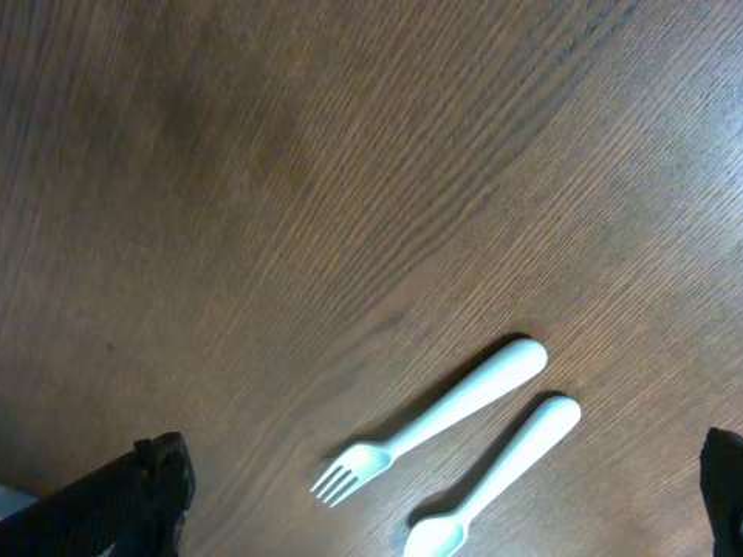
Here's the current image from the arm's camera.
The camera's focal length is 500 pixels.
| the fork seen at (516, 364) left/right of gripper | Right. |
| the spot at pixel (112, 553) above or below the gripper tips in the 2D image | Below. |
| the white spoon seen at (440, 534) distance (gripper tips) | 24.6cm. |
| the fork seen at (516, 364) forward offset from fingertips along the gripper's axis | 13.5cm. |
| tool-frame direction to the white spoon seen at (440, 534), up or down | Down. |
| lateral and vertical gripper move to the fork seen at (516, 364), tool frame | Right by 4.0cm, down by 7.0cm. |
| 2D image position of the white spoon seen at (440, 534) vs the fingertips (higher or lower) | Lower. |
